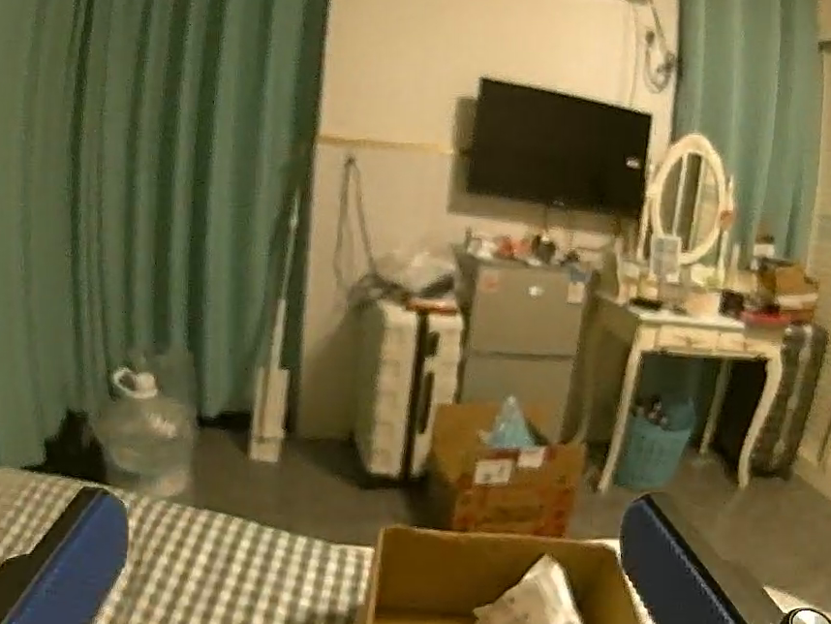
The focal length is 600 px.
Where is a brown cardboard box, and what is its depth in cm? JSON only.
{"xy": [479, 489], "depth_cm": 160.2}
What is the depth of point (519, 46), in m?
2.022
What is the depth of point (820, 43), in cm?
200.2
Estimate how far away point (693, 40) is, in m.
1.995
